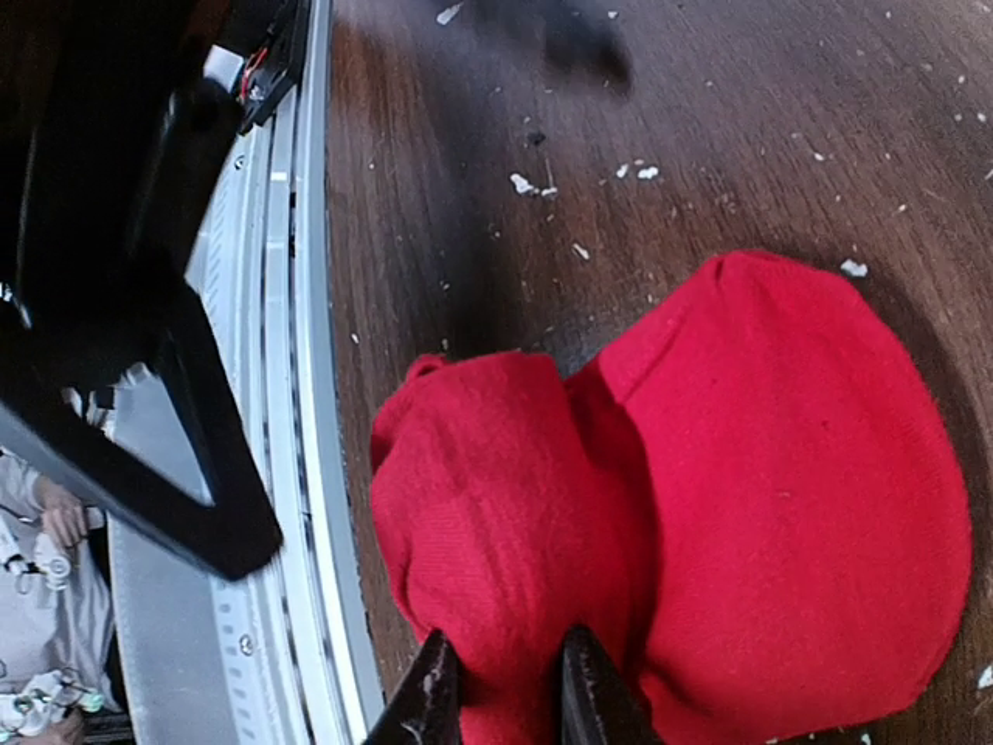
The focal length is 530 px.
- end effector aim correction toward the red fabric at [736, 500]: right: 35 millimetres, up: 37 millimetres
